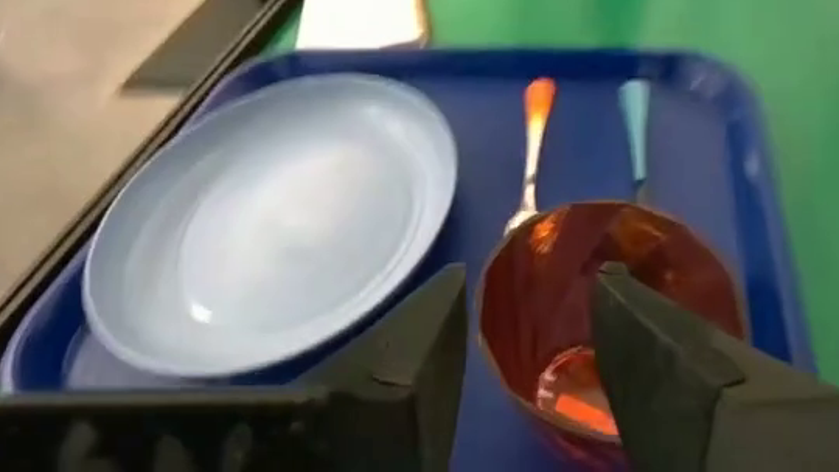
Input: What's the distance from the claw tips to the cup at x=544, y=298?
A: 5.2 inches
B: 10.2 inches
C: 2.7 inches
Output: A
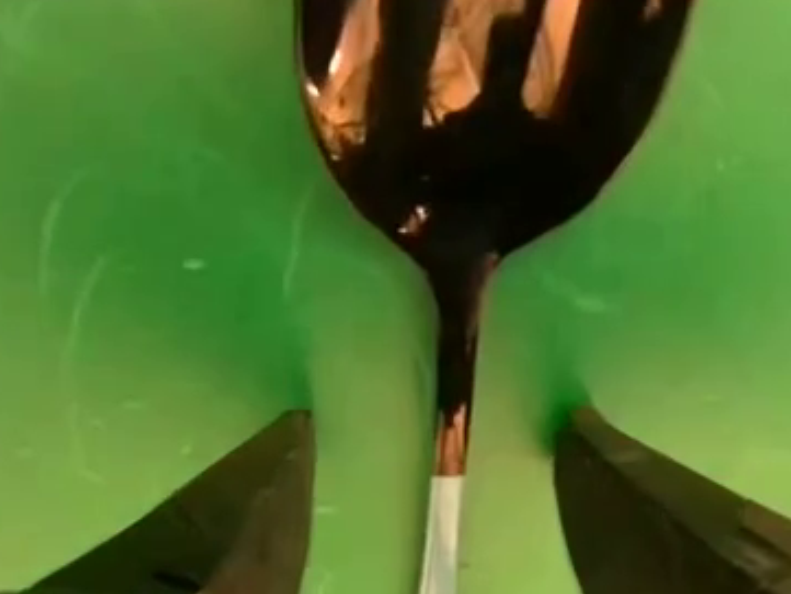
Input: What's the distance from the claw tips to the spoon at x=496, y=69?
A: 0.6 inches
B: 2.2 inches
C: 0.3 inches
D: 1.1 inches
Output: B
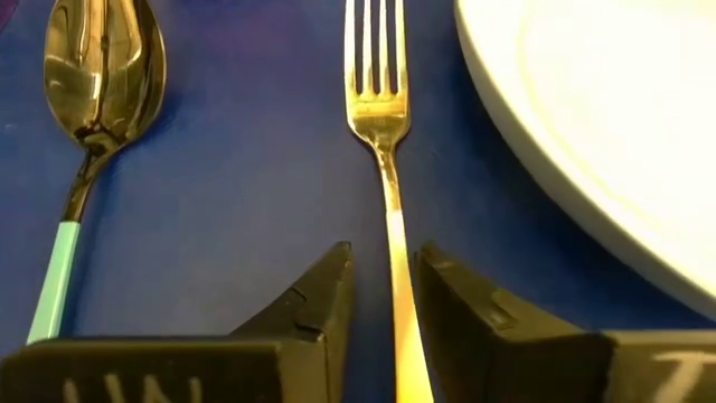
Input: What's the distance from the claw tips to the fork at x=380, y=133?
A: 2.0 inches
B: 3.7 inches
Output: A
